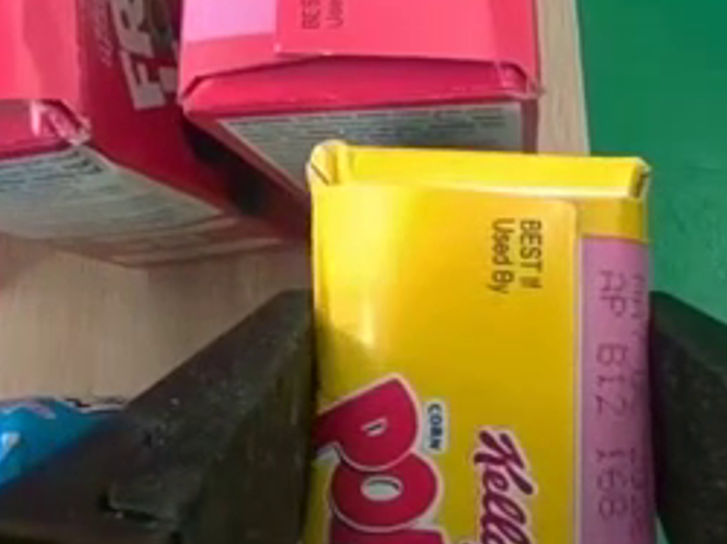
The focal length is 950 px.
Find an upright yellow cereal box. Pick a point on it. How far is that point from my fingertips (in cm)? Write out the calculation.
Where the fingertips would meet: at (476, 331), depth ~ 11.0 cm
Upright yellow cereal box: at (466, 420), depth ~ 9.3 cm
Ahead = object depth - fingertip depth = 9.3 - 11.0 = -1.7 cm
Right of the fingertips ~ -0.2 cm
Down from the fingertips ~ 0.6 cm
Straight-line distance = sqrt(ahead**2 + right**2 + down**2) = sqrt((-1.7)**2 + (-0.2)**2 + 0.6**2) = 1.8 cm
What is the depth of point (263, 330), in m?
0.093
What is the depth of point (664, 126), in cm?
36.7
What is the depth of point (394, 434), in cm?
9.3
